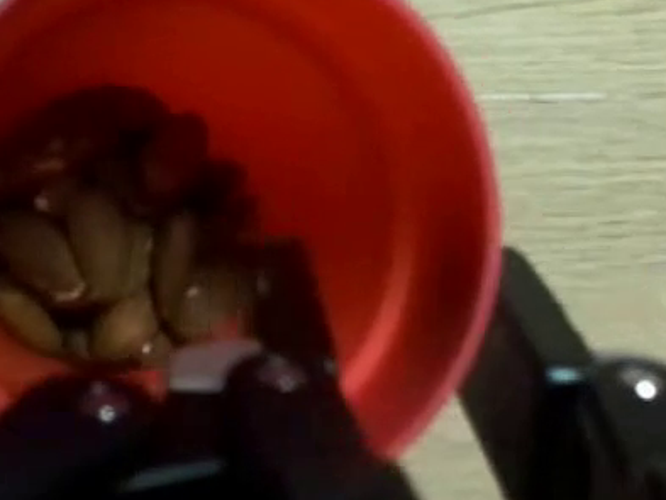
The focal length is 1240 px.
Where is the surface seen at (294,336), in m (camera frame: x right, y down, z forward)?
(-0.005, 0.010, 0.141)

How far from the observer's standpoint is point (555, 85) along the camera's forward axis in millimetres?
283

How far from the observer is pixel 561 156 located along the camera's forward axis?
0.928 feet

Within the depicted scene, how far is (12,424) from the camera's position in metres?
0.12

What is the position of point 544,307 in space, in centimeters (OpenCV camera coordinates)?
(2.4, 0.7, 15.3)

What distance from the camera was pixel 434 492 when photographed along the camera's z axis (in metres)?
0.27

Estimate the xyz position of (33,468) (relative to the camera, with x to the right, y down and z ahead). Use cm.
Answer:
(-2.7, 2.0, 10.9)

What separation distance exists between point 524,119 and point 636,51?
0.03 meters

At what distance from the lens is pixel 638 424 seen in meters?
0.13

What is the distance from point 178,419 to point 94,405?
12 millimetres

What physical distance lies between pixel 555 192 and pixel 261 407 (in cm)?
17.1

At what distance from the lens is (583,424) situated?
12.8cm

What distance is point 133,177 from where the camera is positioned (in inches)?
8.46

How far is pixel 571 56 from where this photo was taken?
0.28 metres

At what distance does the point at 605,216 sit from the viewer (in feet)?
0.94
